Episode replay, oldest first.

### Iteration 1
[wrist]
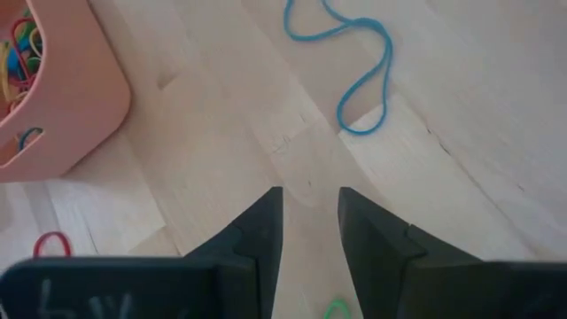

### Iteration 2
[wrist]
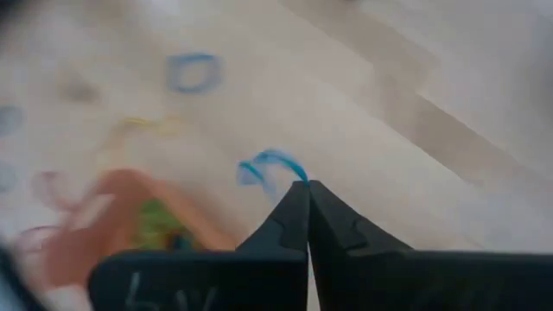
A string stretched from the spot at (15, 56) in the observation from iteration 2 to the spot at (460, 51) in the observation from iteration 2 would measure 59 centimetres.
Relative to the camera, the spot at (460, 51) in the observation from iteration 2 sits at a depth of 30 centimetres.
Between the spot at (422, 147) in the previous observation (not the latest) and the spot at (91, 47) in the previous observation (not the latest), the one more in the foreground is the spot at (422, 147) in the previous observation (not the latest).
